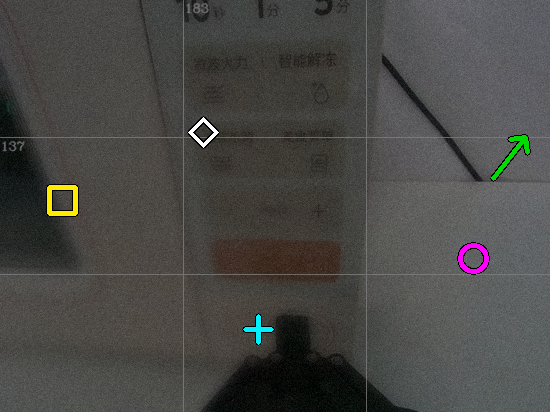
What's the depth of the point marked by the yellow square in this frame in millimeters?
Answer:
153 millimetres
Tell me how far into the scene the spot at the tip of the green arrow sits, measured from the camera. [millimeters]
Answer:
376 millimetres
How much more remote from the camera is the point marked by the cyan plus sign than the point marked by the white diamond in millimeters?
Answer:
48 millimetres
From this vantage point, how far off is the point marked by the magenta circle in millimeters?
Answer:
285 millimetres
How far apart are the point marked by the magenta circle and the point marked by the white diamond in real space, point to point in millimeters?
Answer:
262 millimetres
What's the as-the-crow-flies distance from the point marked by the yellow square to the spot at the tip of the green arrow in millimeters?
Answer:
446 millimetres
